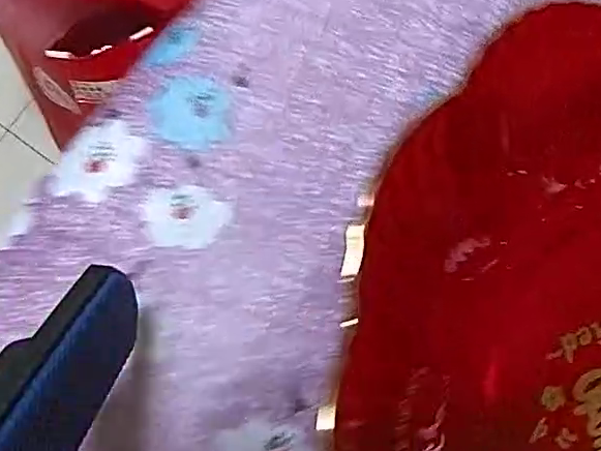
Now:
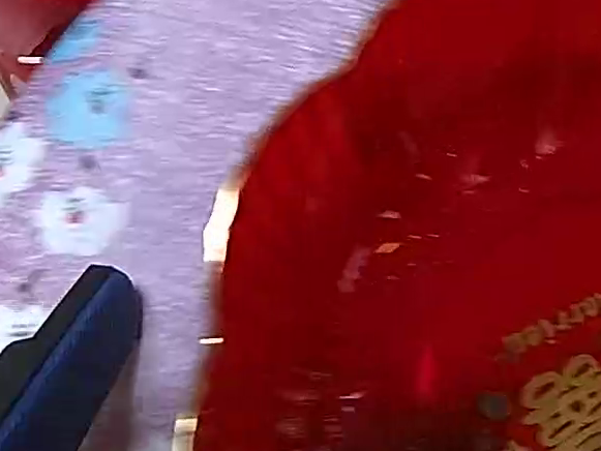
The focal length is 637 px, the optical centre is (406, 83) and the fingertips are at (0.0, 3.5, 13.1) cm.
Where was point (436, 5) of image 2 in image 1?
[527, 40]
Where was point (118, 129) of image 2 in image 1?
[221, 133]
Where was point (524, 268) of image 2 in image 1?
[581, 276]
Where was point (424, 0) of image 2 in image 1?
[518, 35]
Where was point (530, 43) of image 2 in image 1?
[598, 78]
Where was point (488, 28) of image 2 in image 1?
[571, 61]
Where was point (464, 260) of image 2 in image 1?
[533, 266]
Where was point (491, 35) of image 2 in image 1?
[573, 68]
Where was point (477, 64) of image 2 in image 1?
[560, 93]
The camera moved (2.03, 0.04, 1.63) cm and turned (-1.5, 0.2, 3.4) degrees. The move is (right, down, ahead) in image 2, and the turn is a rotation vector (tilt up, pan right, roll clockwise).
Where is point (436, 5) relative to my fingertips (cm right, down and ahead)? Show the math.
Same point in image 1: (527, 40)
Lens distortion: small
Without the rotation = (527, 40) rotated by (1.5, -0.2, -3.4) degrees = (522, 16)
Parallax in x = 522 - 436 = 86 px
Pixels from centre = 522 - 406 = 116 px
Depth = (focal length · move right - pixels from centre · move ahead) / parallax = (637 · 2.03 - 116 · 1.63) / 86 = (1293.11 - 189.08) / 86 = 1104.03 / 86 = 12.8 cm
Right of the camera = (x - centre x) · depth / focal length = (436 - 406) · 12.8 / 637 = 0.6 cm
Down from the camera = (y - centre y) · depth / focal length = (5 - 83) · 12.8 / 637 = -1.6 cm
Offset = (right, down, depth) - fingertips = (0.6, -1.6, 12.8) - (0.0, 3.5, 13.1) = (0.6, -5.1, -0.3) cm
If I closed now, would that point be between the fingertips? no
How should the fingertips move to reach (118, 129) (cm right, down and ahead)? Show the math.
Same point in image 1: (221, 133)
Lens distortion: too large to triangulate
Depth ≈ 13.2 cm
Right of the camera ≈ -6.5 cm
Down from the camera ≈ 1.0 cm
Offset = (right, down, depth) - fingertips = (-6.5, 1.0, 13.2) - (0.0, 3.5, 13.1) = (-6.5, -2.5, 0.1) cm
If I closed now, would that point be between the fingertips? no
